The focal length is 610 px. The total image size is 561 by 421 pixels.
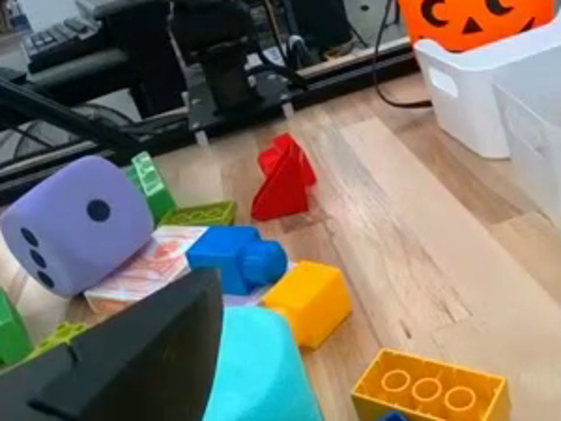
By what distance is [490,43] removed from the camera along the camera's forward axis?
56.9 cm

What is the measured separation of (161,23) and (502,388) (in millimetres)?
975

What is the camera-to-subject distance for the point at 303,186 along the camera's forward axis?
19.71 inches

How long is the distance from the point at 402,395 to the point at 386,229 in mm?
185

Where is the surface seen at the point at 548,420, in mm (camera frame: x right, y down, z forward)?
(120, 93, 263)

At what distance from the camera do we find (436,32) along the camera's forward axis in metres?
0.602

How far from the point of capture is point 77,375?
0.070 metres

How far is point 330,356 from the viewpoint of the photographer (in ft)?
1.122

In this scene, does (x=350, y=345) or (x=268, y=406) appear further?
(x=350, y=345)

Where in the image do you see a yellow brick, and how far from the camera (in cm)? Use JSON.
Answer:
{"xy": [432, 403], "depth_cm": 26.4}

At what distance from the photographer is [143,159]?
0.622 meters

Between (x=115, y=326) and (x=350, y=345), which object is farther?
(x=350, y=345)

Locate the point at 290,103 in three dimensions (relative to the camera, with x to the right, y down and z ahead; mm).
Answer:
(14, -129, 737)

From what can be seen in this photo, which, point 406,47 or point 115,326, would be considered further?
point 406,47

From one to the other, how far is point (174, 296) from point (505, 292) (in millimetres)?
291

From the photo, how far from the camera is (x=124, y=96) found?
1187 millimetres

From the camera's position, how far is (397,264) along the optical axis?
15.76 inches

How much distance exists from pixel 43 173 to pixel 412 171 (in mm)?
450

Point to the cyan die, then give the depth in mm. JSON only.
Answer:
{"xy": [247, 412], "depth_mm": 204}
